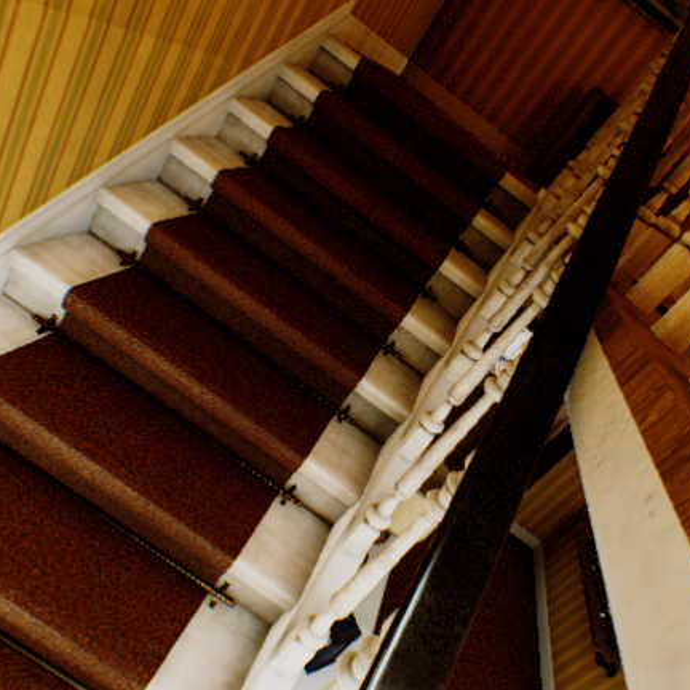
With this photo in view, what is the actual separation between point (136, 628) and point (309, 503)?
0.70 m

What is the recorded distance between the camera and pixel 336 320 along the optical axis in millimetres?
2436

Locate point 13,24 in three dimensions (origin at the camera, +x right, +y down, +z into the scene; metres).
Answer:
(-0.86, -0.85, 1.44)

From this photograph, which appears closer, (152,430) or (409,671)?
(409,671)

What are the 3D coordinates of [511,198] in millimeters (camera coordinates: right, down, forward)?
(1034, -900, 3011)

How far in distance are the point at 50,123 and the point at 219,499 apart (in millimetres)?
1386

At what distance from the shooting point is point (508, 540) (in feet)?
20.7

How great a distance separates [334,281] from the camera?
246 cm

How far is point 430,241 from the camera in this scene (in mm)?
2591

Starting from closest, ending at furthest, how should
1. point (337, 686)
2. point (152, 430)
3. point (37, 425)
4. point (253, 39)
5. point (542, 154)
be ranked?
point (337, 686), point (37, 425), point (152, 430), point (253, 39), point (542, 154)

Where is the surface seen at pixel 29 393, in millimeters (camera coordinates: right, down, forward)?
(-1047, 161, 1875)

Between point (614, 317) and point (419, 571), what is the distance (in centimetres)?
79

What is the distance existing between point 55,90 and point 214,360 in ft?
3.39

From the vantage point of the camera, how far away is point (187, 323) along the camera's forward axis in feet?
7.28

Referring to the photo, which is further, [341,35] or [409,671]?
[341,35]

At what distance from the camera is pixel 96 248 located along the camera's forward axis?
230cm

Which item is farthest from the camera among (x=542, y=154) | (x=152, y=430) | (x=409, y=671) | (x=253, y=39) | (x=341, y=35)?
(x=542, y=154)

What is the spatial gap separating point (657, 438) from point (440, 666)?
560mm

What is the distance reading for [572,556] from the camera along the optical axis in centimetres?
564

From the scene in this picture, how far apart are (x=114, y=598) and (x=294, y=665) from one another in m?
0.62

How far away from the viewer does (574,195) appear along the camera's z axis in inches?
95.6

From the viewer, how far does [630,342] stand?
3.53 feet

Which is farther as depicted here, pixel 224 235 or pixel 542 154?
pixel 542 154
